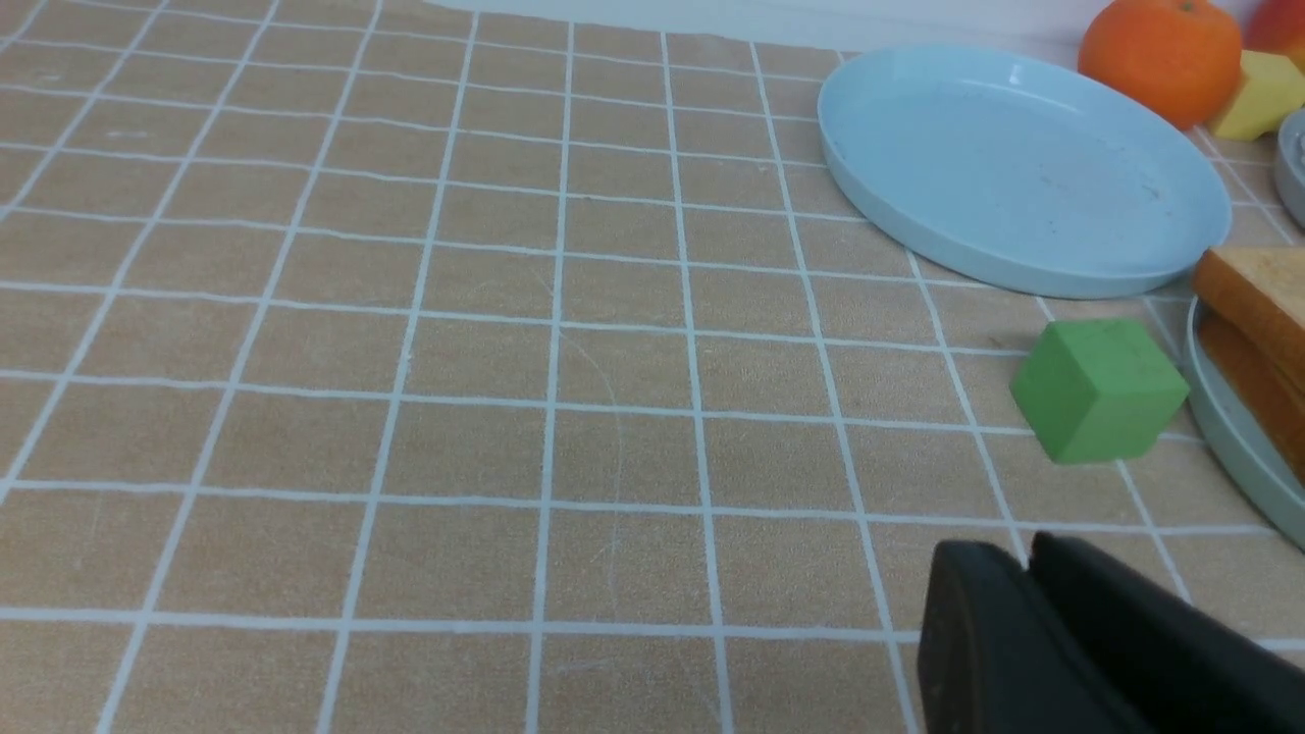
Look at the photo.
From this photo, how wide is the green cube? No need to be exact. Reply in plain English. The green cube: about 48 millimetres.
